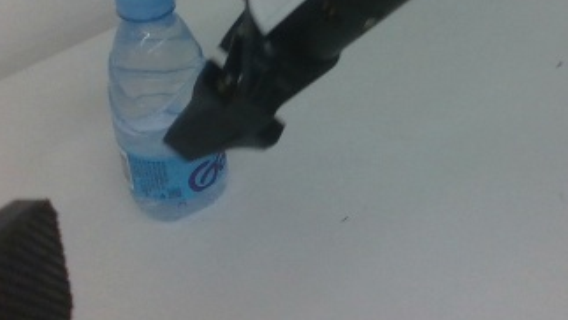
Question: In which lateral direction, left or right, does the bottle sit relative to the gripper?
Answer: left

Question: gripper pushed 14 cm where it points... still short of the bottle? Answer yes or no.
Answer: yes

